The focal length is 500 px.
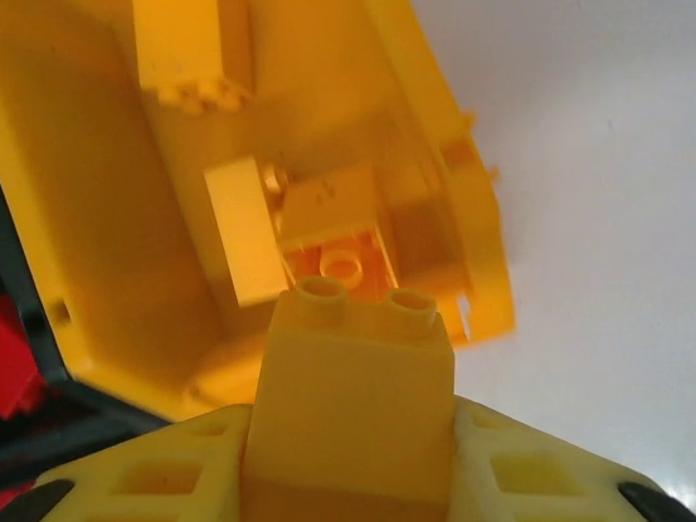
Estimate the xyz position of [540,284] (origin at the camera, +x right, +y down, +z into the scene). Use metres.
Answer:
(0.072, 0.009, 0.187)

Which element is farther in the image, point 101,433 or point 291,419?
point 101,433

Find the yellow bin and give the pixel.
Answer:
(74,164)

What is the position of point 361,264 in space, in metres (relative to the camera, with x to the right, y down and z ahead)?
(0.004, 0.001, 0.156)

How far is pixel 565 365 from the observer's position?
0.617 ft

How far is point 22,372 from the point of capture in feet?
0.626

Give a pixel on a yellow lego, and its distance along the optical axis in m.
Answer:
(354, 415), 0.079 m

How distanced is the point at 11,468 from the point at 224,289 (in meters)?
0.108

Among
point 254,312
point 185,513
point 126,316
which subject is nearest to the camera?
point 185,513

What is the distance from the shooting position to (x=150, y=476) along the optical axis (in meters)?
0.072

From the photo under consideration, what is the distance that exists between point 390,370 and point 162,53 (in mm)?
144

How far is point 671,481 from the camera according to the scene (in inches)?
7.29

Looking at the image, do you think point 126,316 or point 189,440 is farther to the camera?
point 126,316

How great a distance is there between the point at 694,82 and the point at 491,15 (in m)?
0.074

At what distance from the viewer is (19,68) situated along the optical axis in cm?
14.2

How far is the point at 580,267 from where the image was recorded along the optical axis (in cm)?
18.4

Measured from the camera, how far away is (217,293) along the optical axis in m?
0.204

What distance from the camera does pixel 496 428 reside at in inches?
3.21
